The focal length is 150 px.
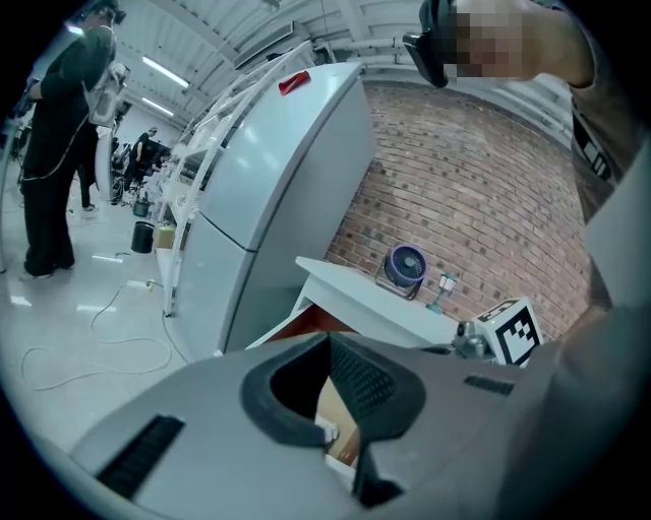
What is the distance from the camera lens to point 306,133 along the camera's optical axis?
1.233ft

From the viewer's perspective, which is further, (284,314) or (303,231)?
(284,314)

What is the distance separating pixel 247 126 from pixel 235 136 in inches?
3.39

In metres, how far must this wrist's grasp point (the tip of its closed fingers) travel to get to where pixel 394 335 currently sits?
0.240

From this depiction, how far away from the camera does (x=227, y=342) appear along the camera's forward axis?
497 mm

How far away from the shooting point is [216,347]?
18.61 inches

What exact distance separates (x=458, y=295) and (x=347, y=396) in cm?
88.8

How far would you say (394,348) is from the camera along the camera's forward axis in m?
0.076

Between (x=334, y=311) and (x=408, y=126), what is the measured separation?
1.292m

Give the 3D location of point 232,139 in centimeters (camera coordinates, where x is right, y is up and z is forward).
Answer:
(-45.1, 57.2, 55.3)

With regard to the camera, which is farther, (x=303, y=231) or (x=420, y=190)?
(x=420, y=190)

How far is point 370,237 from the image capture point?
0.866 metres

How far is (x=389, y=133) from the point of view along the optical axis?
866 millimetres

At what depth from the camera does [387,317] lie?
24.7cm

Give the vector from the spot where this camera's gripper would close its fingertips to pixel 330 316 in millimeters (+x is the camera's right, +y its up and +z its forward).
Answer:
(0, -113, 324)

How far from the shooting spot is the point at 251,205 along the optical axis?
418 mm

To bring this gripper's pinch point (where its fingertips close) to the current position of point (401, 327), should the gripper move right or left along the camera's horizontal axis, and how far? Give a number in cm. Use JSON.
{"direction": "right", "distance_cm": 14.1}

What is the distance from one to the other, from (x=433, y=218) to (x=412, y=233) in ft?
0.483

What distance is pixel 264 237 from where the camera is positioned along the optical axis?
0.456 meters

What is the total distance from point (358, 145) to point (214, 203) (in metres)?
0.694

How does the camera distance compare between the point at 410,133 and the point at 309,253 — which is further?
the point at 410,133

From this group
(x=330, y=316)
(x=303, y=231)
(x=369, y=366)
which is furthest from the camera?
(x=303, y=231)

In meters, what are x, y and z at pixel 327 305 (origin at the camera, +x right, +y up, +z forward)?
(-0.001, -0.110, 0.361)

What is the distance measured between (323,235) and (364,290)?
0.466 metres

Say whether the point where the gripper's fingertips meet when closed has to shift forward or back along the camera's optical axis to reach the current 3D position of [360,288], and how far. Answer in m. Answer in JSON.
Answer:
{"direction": "forward", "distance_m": 0.245}

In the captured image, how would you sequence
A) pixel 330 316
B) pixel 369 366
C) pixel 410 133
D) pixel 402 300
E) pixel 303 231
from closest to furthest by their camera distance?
pixel 369 366
pixel 330 316
pixel 402 300
pixel 303 231
pixel 410 133

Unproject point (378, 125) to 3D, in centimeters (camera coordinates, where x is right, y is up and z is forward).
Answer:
(38.4, 100.3, 90.0)
